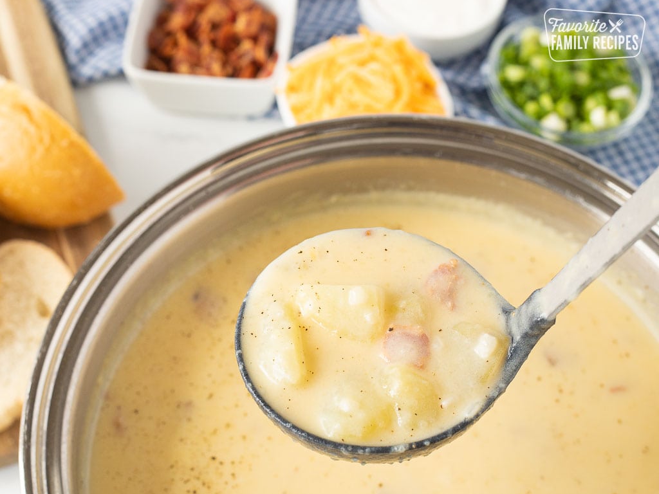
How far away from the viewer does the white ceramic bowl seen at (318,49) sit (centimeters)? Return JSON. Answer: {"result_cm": 64.6}
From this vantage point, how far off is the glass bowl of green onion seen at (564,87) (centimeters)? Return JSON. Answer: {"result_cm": 64.8}
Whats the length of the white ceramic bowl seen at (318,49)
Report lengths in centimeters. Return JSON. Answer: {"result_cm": 9.4}
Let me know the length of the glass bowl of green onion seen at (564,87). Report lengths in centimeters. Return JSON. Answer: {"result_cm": 9.6}
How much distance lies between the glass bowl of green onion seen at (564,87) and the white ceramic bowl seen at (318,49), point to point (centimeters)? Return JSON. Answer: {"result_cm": 14.2}
